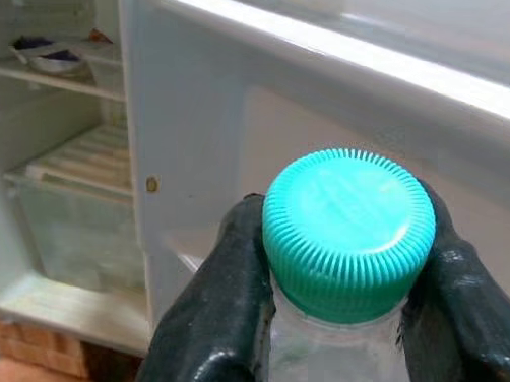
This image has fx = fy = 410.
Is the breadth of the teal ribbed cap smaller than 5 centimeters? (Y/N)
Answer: Y
